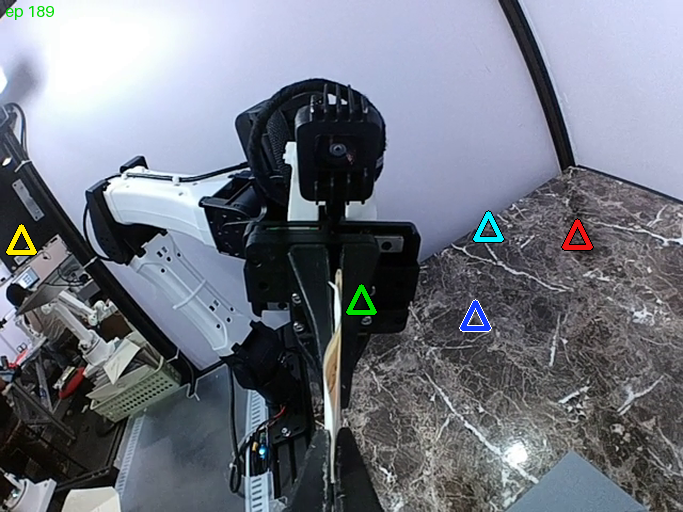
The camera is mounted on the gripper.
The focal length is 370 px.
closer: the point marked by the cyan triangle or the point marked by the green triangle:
the point marked by the green triangle
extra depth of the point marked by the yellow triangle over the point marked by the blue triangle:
11.4 centimeters
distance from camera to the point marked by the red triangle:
52.2 centimeters
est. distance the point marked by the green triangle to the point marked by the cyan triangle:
60.1 centimeters
